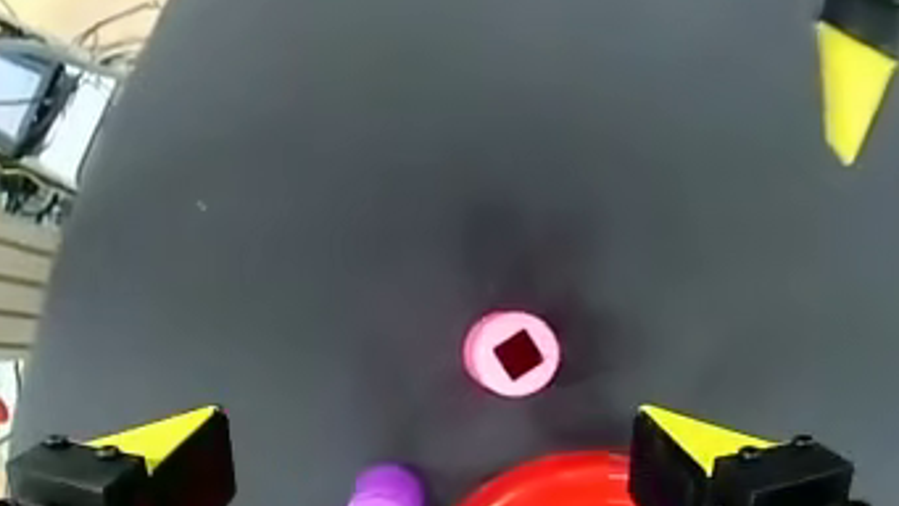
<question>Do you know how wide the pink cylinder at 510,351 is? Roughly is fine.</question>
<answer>4 centimetres.</answer>
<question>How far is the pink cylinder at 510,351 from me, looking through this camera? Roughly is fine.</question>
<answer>23 centimetres.</answer>
